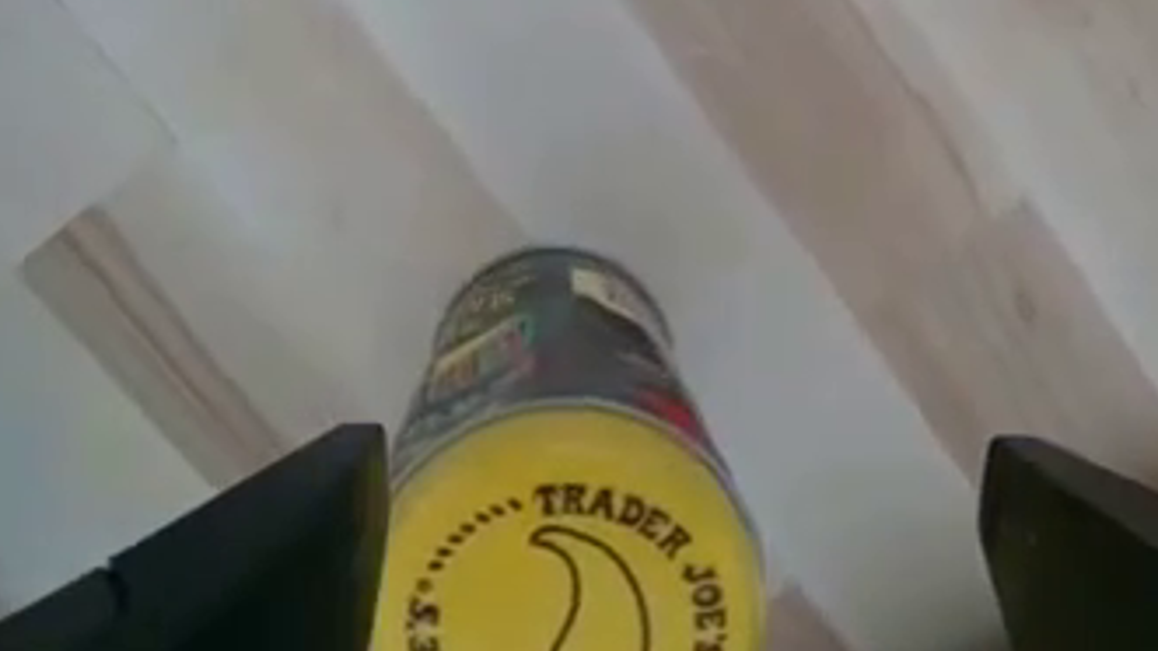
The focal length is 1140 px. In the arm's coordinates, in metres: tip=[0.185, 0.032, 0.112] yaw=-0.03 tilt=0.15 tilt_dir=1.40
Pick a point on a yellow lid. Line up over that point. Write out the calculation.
Yellow lid: pixel (568, 603)
Going straight down, the gripper lands at: (659, 371)
Error right in the picture ≈ -0.011 m
Error up in the picture ≈ -0.023 m
Picture right, in the arm's axes = (cos(yaw), sin(yaw)) = (cos(-0.03), sin(-0.03)) = (1.000, -0.030)
Picture up, in the arm's axes = (-sin(yaw), cos(yaw)) = (0.030, 1.000)
Move = error right * picture right + error up * picture up = -0.011 * (1.000, -0.030) + (-0.023) * (0.030, 1.000) = (-0.012, -0.023) m
Goal = tip + move = (0.185, 0.032) + (-0.012, -0.023) = (0.173, 0.009) m
Distance to move = sqrt((-0.012)^2 + (-0.023)^2) = 0.026 m
Lined up before moving (within 0.02 m)? 0.026 >= 0.02, so no
